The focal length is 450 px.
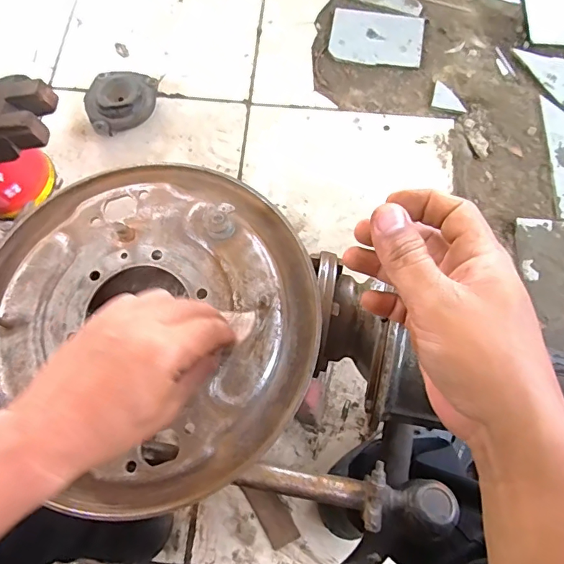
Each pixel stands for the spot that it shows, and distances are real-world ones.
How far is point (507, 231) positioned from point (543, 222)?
0.208 ft

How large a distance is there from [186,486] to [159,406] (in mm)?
118

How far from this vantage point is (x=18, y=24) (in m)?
0.95

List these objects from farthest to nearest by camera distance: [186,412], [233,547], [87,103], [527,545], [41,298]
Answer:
[87,103] > [233,547] > [41,298] > [186,412] > [527,545]

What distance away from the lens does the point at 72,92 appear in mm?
865

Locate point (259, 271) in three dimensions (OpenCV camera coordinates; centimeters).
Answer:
(-2.0, -0.9, 39.6)

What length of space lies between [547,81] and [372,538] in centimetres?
90.8

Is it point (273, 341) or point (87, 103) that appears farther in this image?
point (87, 103)

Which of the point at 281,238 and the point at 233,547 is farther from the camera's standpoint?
the point at 233,547

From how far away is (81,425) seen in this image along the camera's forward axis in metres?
0.24

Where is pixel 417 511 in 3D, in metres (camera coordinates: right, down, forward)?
(0.106, 0.180, 0.356)

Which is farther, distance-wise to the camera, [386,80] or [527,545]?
[386,80]

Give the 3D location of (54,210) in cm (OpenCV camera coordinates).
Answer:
(-22.0, -6.9, 44.0)

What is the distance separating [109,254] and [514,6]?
39.95 inches

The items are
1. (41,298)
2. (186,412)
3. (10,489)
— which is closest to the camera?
(10,489)

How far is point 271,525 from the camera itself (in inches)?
26.08

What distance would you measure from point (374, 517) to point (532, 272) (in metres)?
0.57

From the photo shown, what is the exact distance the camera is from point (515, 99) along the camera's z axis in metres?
0.89

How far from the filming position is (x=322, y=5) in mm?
966

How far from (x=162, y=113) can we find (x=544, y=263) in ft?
2.46

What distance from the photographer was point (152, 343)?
0.26m

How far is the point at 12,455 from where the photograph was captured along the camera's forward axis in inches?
9.07

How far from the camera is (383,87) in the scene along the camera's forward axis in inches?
35.77
